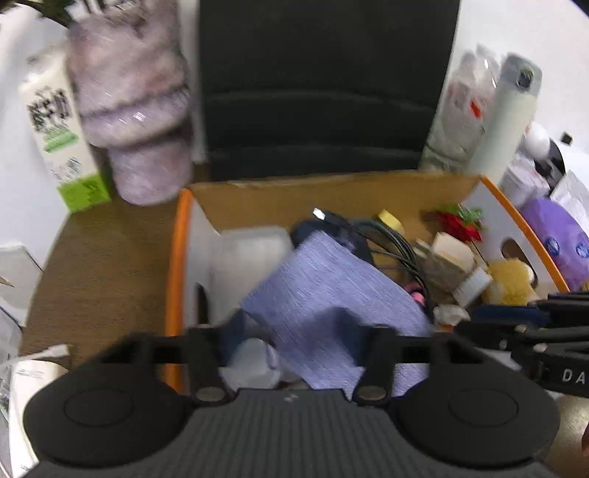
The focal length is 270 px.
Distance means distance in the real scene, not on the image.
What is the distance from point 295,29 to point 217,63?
77 millimetres

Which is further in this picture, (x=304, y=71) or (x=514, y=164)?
(x=514, y=164)

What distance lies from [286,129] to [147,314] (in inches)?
8.84

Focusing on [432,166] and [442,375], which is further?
[432,166]

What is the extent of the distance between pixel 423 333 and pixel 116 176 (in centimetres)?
36.0

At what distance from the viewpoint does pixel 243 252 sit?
212 millimetres

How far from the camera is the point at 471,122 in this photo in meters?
0.317

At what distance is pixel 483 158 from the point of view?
30.7 cm

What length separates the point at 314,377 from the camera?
0.148 meters

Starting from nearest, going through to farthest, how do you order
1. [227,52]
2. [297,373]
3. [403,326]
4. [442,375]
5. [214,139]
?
[442,375] < [297,373] < [403,326] < [227,52] < [214,139]

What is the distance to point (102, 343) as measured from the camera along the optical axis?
0.621ft

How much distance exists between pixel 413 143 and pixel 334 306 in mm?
229

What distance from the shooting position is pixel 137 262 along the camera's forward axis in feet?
0.819

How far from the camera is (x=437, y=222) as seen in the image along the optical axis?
0.296 m

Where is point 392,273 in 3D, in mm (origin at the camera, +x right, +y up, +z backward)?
(94, -25, -246)

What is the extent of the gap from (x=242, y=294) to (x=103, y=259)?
18.0 centimetres

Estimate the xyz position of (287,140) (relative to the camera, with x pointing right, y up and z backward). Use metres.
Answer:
(-0.005, 0.112, -0.276)

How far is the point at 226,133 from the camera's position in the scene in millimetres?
259

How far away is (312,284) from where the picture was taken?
0.173 metres

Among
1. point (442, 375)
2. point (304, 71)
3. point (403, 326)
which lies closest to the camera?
point (442, 375)

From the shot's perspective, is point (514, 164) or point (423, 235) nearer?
point (423, 235)

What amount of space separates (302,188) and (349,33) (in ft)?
0.522

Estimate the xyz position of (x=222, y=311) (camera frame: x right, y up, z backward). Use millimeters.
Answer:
(-49, -46, -187)
